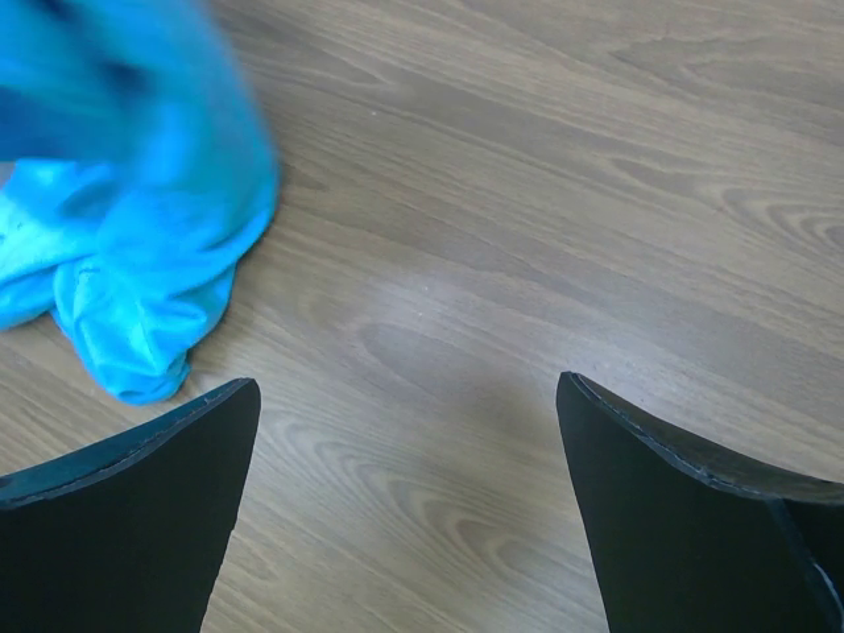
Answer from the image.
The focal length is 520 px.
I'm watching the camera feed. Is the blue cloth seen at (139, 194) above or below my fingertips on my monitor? above
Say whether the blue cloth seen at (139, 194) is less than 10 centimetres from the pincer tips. no
